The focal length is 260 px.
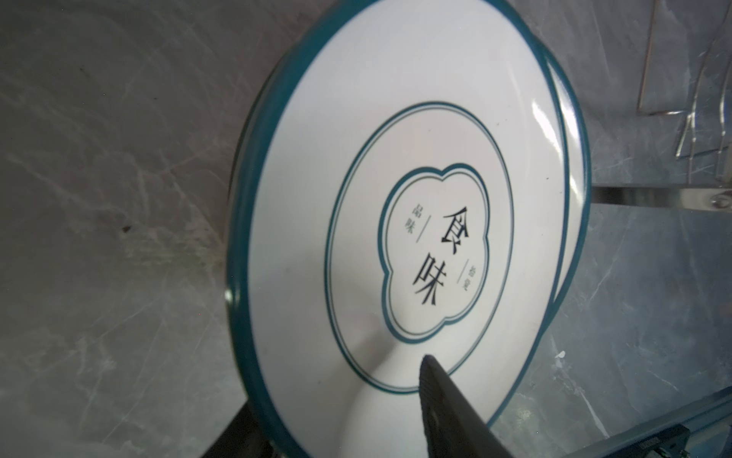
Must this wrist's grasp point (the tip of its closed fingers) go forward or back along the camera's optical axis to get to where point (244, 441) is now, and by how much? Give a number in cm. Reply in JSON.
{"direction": "back", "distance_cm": 3.6}

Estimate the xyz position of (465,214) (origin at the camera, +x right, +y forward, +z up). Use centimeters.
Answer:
(5.3, 12.6, 0.5)

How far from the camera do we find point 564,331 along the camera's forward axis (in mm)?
238

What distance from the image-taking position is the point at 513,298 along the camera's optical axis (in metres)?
0.15

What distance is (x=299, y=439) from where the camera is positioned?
75mm

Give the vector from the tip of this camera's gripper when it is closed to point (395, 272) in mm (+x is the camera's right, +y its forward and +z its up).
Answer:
(15, 9, 32)

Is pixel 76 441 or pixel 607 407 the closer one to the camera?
pixel 76 441

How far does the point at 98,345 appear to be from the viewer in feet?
0.39

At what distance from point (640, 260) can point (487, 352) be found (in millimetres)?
245

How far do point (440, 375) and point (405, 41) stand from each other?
0.335 ft

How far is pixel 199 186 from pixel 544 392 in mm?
329

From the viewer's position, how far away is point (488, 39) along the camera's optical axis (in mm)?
104

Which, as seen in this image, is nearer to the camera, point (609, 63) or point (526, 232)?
point (526, 232)

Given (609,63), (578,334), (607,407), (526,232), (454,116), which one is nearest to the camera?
(454,116)

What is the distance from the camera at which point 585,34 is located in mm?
184

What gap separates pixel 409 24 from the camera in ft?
0.27

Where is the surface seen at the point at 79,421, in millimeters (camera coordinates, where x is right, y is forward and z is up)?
(-132, 121, -88)

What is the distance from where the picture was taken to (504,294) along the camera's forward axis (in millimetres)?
151

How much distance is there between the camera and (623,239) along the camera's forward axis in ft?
0.80

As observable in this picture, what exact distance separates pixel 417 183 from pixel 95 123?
13.4 centimetres

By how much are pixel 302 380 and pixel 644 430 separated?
0.51 meters

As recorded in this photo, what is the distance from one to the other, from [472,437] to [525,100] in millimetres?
136

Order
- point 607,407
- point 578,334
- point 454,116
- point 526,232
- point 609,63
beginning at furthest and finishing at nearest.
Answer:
point 607,407
point 578,334
point 609,63
point 526,232
point 454,116

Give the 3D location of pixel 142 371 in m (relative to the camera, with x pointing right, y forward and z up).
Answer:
(-0.107, 0.126, -0.068)

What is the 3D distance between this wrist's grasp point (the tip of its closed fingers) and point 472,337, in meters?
0.08

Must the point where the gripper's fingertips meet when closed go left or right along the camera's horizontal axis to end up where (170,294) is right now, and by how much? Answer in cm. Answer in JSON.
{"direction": "left", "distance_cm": 9.1}

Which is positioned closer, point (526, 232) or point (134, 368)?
point (134, 368)
